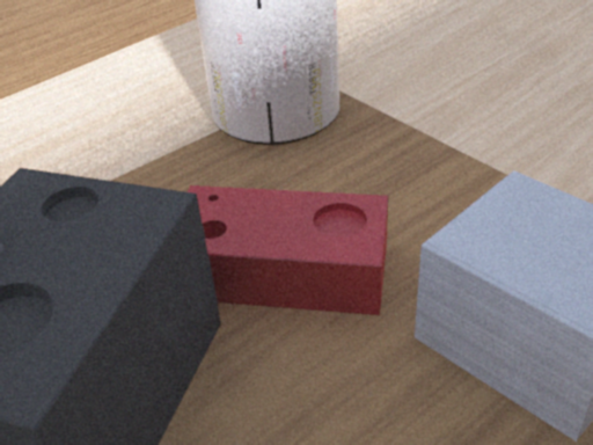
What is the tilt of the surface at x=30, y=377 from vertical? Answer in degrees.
90 deg
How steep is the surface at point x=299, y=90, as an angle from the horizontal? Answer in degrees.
90 deg
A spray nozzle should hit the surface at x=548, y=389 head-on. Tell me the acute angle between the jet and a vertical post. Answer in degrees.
90 deg
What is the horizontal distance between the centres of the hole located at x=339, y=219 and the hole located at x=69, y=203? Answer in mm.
99 millimetres
